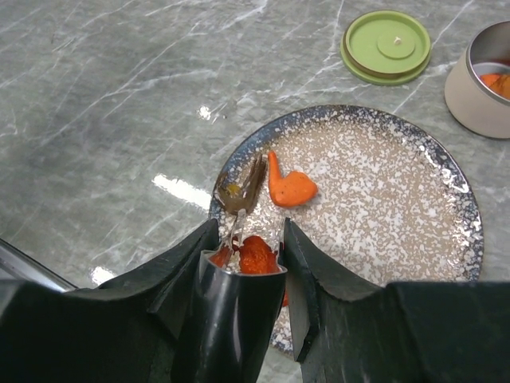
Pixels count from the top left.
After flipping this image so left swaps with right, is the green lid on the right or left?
left

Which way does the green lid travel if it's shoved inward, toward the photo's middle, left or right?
left

